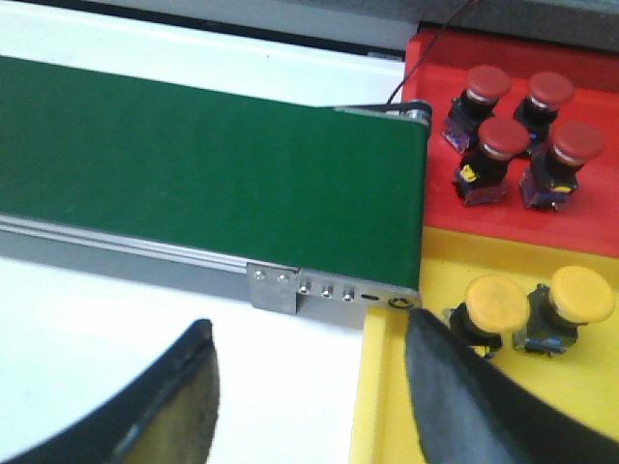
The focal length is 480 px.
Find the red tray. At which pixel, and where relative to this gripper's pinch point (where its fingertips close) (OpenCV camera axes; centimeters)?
(435,58), offset (13.7, -20.8, 40.2)

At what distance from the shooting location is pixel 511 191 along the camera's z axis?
429 mm

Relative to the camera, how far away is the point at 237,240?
313 millimetres

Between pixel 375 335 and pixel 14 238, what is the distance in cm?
29.6

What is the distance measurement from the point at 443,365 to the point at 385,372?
25.5cm

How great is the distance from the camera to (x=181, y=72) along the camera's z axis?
50.2cm

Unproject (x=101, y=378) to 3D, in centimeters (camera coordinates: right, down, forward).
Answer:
(-14.1, 10.8, 32.9)

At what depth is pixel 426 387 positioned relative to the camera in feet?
0.311

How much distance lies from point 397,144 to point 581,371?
0.209m

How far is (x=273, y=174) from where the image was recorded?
345 millimetres

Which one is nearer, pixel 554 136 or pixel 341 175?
pixel 341 175

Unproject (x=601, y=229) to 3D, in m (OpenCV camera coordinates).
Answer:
(0.252, 0.007, 0.411)

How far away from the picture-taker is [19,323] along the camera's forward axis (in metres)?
0.348

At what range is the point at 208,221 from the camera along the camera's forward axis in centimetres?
32.0

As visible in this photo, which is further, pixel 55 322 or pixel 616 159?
pixel 616 159

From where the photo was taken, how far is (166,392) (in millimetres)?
80

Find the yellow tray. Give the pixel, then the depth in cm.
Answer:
(387, 406), 32.4 cm

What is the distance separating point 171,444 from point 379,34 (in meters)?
0.510

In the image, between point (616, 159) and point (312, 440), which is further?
point (616, 159)
